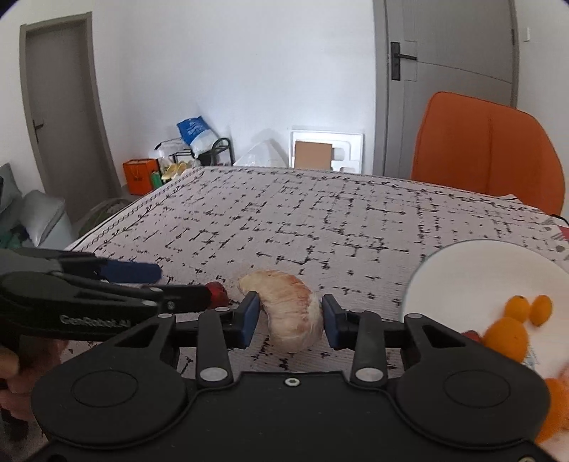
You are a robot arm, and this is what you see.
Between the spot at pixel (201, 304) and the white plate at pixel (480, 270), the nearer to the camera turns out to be the spot at pixel (201, 304).
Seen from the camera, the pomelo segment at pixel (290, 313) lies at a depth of 12.5 centimeters.
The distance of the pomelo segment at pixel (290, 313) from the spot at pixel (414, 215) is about 23.8 centimeters.
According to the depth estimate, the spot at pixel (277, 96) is 154.8 centimeters from the camera.
